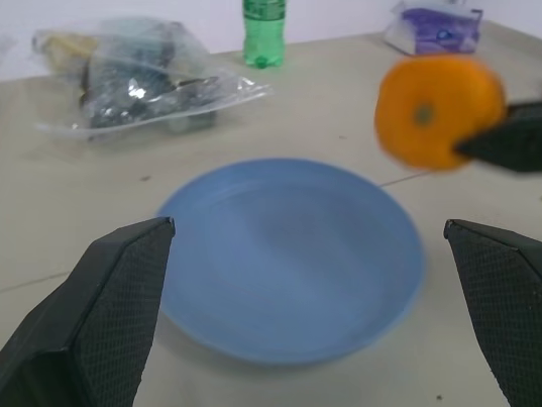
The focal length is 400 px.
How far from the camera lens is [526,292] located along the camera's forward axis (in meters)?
0.071

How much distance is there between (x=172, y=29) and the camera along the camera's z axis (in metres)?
0.533

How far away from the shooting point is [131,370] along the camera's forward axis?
75 mm

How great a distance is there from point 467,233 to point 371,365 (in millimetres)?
158

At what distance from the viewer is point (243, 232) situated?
310 millimetres

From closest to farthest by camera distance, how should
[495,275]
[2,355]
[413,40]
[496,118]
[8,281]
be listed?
[2,355] < [495,275] < [496,118] < [8,281] < [413,40]

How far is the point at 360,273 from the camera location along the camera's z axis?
0.278 metres

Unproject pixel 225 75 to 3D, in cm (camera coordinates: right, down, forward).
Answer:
(-5.0, -14.1, 43.7)

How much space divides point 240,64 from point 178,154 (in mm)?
275

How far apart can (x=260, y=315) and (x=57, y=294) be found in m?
0.193

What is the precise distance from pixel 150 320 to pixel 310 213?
25.1 cm

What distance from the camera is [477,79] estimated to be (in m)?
0.171

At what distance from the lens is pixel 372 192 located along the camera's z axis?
33.0 centimetres

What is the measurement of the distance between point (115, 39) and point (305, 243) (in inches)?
13.31

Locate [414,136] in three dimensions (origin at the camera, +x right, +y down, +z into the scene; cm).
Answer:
(7.1, -3.3, 19.8)

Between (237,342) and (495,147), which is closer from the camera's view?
(495,147)

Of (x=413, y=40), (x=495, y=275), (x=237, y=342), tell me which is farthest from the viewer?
(x=413, y=40)

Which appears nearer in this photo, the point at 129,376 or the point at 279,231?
the point at 129,376

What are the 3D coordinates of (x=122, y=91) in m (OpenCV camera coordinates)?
(-0.152, -0.115, 0.408)

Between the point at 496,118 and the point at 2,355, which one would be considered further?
the point at 496,118

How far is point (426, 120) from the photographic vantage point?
7.54 inches

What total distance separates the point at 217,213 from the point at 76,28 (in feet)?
1.113

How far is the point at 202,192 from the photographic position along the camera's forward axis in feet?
1.104
